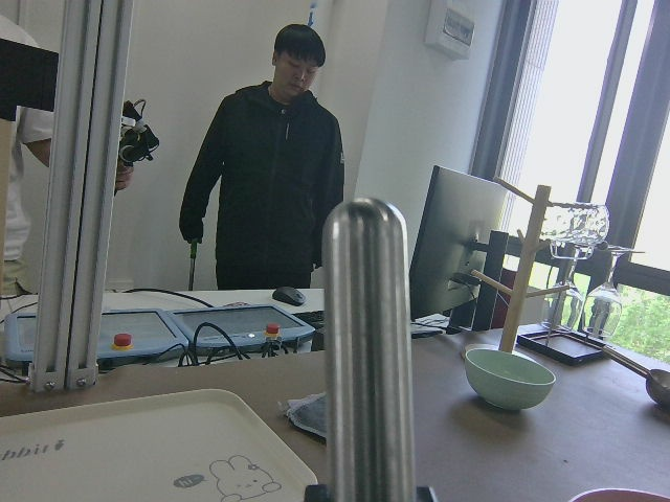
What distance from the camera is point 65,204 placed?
0.523 meters

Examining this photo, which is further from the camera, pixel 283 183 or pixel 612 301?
pixel 283 183

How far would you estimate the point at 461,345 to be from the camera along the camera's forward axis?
992 millimetres

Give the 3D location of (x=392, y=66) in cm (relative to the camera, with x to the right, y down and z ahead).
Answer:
(28.2, -93.6, 242.9)

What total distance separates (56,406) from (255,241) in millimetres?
1157

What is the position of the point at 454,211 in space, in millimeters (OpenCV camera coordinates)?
(257, -91, 1051)

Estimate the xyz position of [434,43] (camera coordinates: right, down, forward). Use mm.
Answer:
(509, -1079, 2492)

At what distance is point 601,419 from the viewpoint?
2.436ft

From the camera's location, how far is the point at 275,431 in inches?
21.78

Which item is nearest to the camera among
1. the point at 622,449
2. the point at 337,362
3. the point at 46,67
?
the point at 337,362

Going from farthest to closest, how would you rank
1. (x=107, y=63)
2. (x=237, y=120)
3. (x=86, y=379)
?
(x=237, y=120) → (x=86, y=379) → (x=107, y=63)

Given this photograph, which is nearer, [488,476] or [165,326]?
[488,476]

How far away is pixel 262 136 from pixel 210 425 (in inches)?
47.03

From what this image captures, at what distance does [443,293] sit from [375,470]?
1.041 meters

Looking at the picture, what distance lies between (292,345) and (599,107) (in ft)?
3.206

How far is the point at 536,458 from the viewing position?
1.933 ft

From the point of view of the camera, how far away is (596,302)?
43.46 inches

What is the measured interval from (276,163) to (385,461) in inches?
61.40

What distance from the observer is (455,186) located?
102.7cm

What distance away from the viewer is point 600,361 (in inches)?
41.55

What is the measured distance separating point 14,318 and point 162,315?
27.3 cm

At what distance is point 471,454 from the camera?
574mm

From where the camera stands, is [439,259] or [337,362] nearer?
[337,362]
